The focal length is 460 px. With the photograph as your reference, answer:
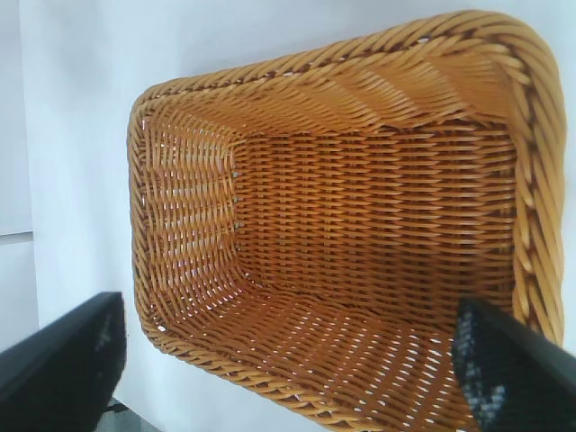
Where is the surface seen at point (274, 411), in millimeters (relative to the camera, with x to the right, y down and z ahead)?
(-14, 166, 374)

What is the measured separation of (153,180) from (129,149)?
0.091 feet

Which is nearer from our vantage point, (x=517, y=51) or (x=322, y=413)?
(x=517, y=51)

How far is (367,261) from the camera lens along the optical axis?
30.0cm

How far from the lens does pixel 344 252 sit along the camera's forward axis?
313 mm

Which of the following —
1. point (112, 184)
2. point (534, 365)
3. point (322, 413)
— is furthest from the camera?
point (112, 184)

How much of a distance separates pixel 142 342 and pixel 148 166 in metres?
0.246

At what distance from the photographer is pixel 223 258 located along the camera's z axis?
1.249ft

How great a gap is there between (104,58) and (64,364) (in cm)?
47.8

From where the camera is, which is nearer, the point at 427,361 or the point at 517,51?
the point at 517,51

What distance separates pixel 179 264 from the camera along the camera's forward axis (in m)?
0.362

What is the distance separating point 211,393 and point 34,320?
0.439 meters

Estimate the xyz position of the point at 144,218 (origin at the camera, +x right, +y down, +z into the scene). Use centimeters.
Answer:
(-10.8, 0.9, 34.2)

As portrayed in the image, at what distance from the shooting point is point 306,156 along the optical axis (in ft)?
1.078

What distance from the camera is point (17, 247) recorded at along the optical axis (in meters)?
0.695

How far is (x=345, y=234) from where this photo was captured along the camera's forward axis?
310 mm

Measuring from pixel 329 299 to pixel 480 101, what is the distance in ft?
0.539

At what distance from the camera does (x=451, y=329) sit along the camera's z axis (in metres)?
0.267

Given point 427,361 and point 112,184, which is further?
point 112,184

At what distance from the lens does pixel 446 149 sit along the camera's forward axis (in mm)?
261

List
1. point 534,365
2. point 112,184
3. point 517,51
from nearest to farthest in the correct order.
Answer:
point 534,365 < point 517,51 < point 112,184

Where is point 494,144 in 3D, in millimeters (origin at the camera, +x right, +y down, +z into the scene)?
(108, -32, 246)

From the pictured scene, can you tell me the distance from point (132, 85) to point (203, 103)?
20.9 cm
